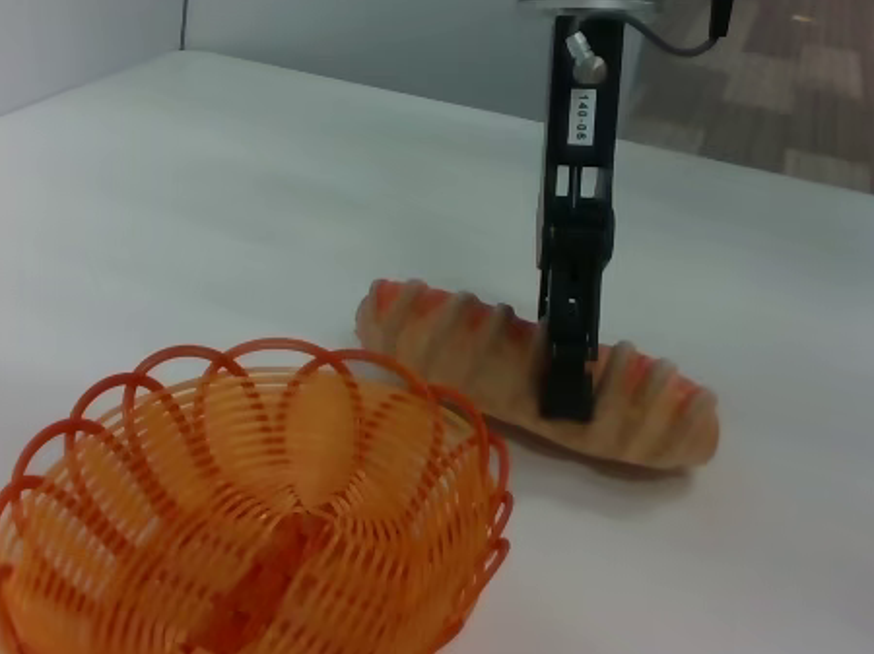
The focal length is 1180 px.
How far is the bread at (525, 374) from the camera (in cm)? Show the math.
Real span ~ 13.4 cm
Edge pixels: (356, 322), (718, 435)
Span in pixels = sqrt((718 - 356)**2 + (435 - 322)**2) = 379 px
Distance from the camera = focal length * real span / span in pixels = 1180 * 13.4 / 379 = 41.7 cm
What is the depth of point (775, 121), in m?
2.48
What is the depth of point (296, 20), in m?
0.87
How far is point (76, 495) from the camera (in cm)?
32.5
